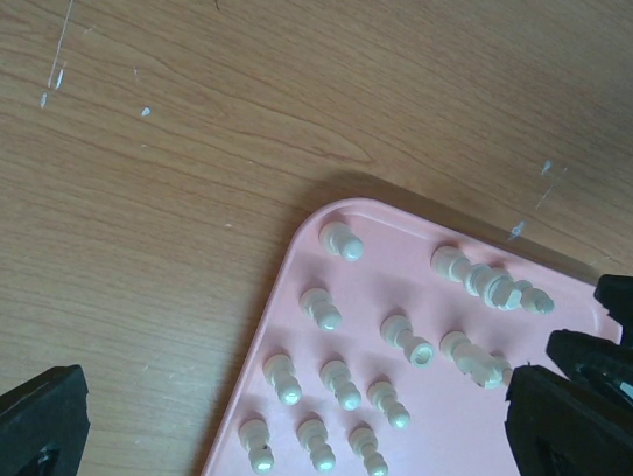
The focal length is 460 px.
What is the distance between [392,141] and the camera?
9.00 inches

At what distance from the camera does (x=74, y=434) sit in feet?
0.290

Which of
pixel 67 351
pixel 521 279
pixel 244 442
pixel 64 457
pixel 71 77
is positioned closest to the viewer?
pixel 64 457

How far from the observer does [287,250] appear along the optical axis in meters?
0.213

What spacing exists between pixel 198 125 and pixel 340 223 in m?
0.081

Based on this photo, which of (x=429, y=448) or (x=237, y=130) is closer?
(x=237, y=130)

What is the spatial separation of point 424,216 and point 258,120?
101 millimetres

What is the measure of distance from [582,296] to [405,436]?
0.446 feet

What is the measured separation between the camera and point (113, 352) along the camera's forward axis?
21.3cm

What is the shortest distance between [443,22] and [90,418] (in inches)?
10.16

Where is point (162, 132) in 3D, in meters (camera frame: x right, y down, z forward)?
(-0.068, -0.046, 0.196)

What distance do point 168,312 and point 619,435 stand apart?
0.618ft

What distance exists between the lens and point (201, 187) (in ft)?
0.678

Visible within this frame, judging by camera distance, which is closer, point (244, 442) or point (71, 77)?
point (71, 77)

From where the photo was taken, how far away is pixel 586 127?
10.24 inches

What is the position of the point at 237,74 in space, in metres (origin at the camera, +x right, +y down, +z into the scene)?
(-0.035, -0.073, 0.200)

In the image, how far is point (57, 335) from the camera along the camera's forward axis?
0.667 feet

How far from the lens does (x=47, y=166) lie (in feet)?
0.609

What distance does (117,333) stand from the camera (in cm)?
21.1

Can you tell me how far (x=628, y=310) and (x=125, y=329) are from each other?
9.23 inches

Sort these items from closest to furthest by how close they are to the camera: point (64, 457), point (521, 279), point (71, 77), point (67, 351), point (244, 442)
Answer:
1. point (64, 457)
2. point (71, 77)
3. point (67, 351)
4. point (244, 442)
5. point (521, 279)

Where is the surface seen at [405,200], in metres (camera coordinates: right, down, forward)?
(0.046, -0.020, 0.238)

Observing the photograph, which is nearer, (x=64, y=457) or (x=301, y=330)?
(x=64, y=457)
